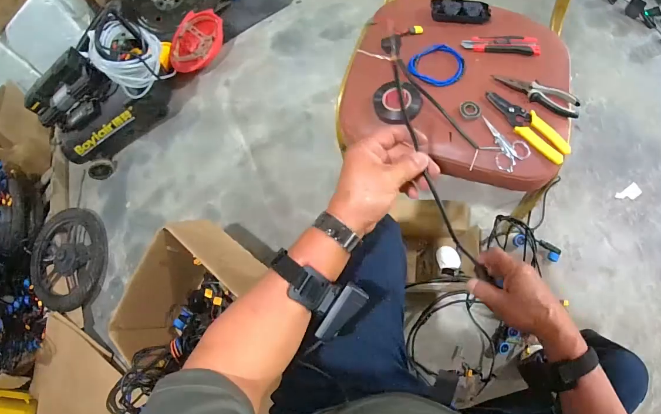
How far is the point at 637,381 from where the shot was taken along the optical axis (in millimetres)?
347

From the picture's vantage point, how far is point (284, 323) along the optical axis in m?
0.345

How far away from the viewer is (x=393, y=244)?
0.474 m

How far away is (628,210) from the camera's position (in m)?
0.821

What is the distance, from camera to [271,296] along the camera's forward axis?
0.350 m

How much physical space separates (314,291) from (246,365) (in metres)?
0.103

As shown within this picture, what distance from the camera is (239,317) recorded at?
1.127 ft

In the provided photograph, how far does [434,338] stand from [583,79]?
987 millimetres

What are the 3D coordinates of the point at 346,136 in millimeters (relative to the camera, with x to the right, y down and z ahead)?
(23, -112, 572)

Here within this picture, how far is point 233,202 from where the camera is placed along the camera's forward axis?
43.10 inches

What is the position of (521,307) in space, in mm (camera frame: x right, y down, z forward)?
(217, 113, 361)

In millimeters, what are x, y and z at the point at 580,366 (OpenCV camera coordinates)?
(273, 173, 301)

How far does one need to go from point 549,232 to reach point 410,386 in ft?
2.160

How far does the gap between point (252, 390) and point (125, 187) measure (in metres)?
1.184

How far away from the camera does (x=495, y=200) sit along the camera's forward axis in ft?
3.148

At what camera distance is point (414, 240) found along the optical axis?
3.075ft
